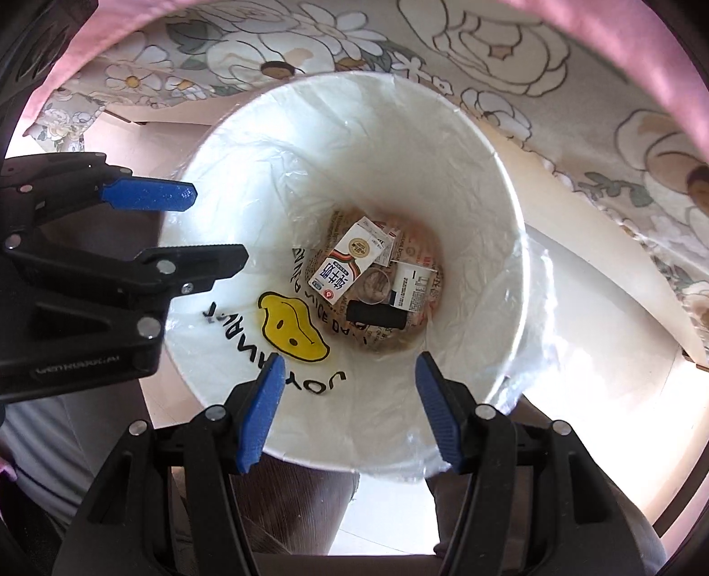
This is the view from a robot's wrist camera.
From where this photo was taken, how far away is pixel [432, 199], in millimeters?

260 millimeters

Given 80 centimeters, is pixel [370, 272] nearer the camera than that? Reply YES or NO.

YES

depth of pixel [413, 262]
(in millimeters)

371 millimeters

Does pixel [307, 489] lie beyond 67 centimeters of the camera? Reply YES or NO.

NO

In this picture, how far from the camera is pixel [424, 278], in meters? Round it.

0.36 meters

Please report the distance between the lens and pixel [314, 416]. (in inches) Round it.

8 inches

